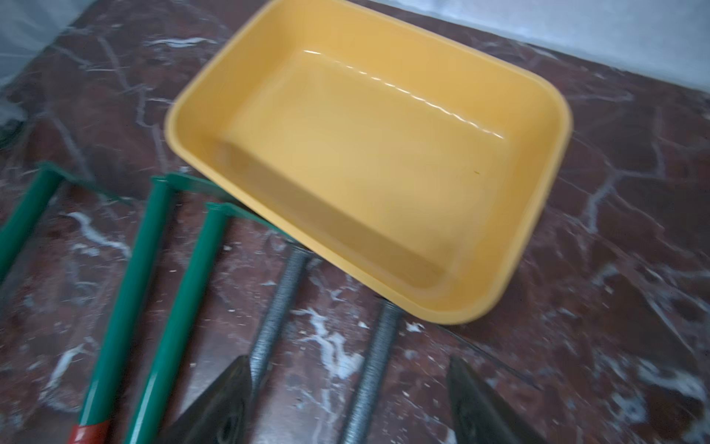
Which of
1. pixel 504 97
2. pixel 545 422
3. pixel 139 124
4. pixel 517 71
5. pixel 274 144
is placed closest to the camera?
pixel 545 422

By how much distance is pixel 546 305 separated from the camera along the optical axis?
0.810ft

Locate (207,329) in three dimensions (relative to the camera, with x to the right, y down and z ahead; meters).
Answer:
(-0.147, 0.104, 0.262)

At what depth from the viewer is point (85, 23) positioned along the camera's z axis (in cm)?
43.4

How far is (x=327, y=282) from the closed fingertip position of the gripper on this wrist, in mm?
175

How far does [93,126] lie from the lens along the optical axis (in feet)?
1.18

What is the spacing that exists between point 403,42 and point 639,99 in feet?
1.00

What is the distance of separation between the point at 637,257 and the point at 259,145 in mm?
433

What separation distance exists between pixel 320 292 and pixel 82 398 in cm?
25.6

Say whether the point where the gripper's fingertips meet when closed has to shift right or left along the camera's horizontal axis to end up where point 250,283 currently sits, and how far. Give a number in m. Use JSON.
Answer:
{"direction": "left", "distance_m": 0.106}

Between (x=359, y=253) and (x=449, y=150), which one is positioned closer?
(x=359, y=253)

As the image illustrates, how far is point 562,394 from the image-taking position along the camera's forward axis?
0.22 meters

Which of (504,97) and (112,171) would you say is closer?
(504,97)

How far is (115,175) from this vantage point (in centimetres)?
33.0

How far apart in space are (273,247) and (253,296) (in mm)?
53

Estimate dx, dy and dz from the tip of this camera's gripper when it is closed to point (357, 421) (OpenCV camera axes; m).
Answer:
(0.009, 0.102, 0.111)

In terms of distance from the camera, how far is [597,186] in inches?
11.03

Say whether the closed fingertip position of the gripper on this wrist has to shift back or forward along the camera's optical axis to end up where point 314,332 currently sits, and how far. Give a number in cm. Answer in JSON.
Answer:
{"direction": "forward", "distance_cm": 15.9}

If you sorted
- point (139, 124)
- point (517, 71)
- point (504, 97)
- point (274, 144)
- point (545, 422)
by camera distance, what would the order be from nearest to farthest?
1. point (545, 422)
2. point (517, 71)
3. point (504, 97)
4. point (274, 144)
5. point (139, 124)

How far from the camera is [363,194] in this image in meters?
0.29

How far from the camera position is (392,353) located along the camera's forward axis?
9.58 inches

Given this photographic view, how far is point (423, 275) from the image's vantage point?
0.26 metres

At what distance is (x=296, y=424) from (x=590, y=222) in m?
0.36

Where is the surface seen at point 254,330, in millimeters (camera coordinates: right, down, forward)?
(-96, 103, 259)

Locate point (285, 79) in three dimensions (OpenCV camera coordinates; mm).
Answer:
(-86, -186, 347)

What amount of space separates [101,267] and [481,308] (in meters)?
0.40

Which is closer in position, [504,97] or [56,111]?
[504,97]
